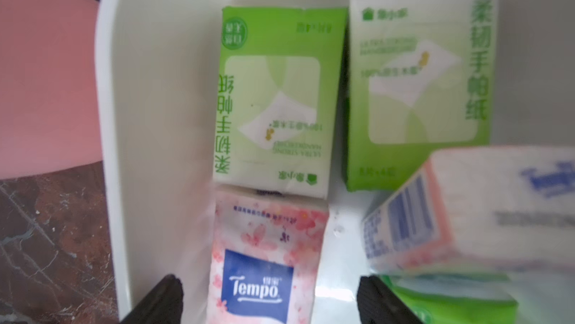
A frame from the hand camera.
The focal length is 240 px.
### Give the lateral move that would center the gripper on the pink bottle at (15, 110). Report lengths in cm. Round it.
left 8

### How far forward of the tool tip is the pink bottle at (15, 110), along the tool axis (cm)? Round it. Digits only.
1

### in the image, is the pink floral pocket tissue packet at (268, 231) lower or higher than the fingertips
higher

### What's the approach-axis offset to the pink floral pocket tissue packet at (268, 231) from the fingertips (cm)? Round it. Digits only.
2

